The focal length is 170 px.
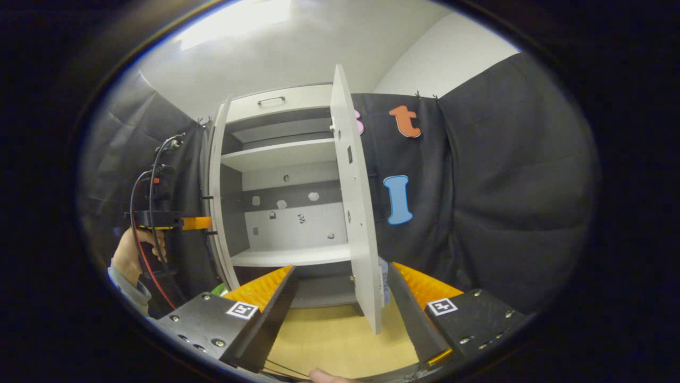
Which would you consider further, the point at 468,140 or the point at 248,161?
the point at 468,140

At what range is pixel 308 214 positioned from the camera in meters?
0.834

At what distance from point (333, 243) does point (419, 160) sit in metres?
0.756

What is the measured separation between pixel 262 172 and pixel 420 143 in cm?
96.1

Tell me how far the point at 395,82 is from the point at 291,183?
6.024ft

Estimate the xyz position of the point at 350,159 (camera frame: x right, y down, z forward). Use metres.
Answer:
(0.020, -0.085, 0.349)

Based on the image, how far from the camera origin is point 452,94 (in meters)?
0.806

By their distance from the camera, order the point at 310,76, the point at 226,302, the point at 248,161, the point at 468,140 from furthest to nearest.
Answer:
the point at 310,76
the point at 468,140
the point at 248,161
the point at 226,302

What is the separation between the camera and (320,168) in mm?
839

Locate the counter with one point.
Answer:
(329, 346)

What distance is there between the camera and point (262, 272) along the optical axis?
0.658 m

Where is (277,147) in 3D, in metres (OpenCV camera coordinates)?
(-0.218, -0.187, 0.534)

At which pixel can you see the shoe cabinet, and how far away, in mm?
[281,213], 821 mm

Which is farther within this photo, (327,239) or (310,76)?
(310,76)

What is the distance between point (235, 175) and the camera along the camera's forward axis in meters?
0.705

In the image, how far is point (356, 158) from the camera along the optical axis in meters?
0.301

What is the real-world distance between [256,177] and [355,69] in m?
2.014

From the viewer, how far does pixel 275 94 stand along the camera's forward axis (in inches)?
21.98

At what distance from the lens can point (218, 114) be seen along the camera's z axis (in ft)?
1.673
